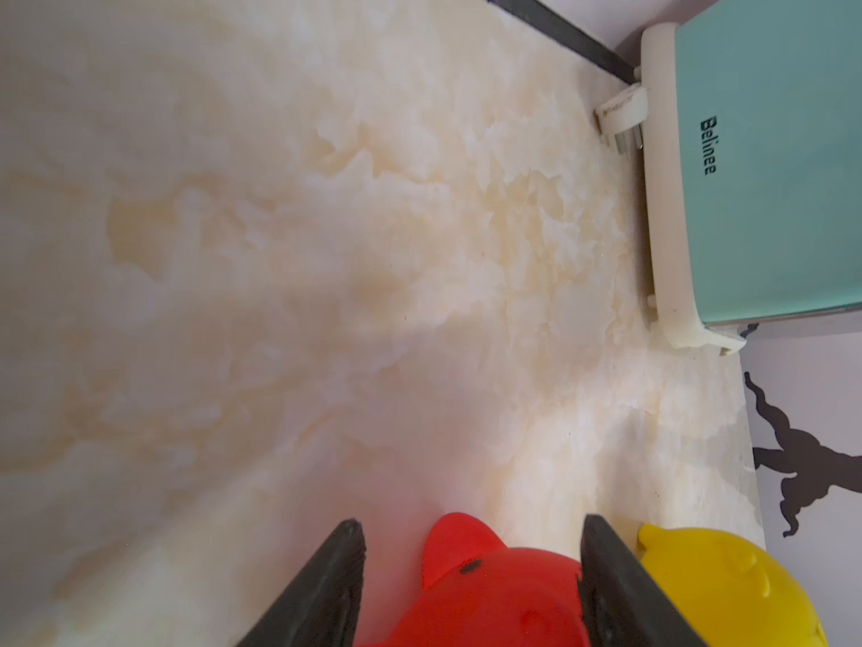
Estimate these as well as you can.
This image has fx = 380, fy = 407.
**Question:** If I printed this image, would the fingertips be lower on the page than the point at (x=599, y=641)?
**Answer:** no

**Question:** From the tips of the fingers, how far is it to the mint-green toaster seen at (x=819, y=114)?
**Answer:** about 13.6 in

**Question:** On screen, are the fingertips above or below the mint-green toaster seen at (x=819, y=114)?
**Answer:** below

